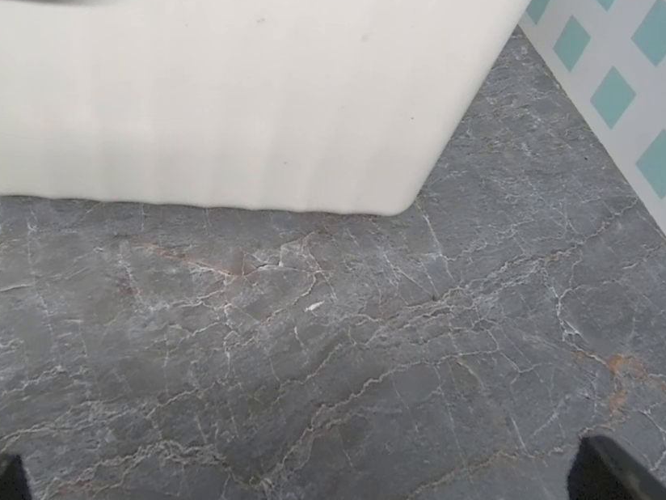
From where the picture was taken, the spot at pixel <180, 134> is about 7.7 inches away.
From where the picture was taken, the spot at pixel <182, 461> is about 7.0 inches away.
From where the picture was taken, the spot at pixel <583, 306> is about 10.2 inches away.
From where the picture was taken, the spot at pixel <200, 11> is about 6.0 inches away.
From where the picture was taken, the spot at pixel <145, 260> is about 8.4 inches away.
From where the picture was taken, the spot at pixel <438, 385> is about 8.5 inches away.
